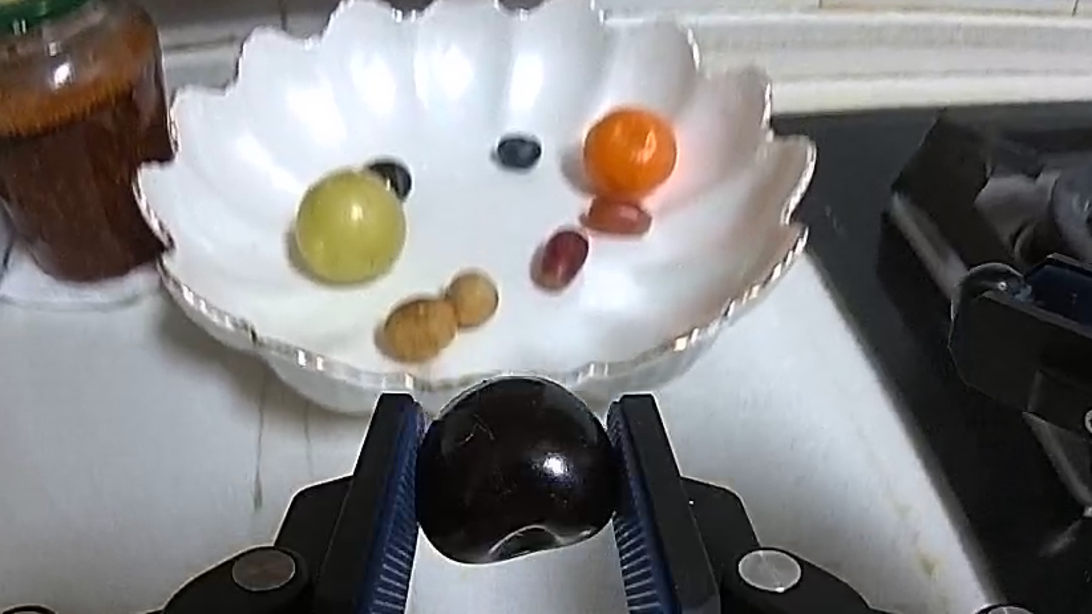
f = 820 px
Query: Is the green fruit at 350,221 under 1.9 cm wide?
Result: No.
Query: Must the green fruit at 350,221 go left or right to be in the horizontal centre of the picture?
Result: right
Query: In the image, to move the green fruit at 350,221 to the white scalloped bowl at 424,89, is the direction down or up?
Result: up
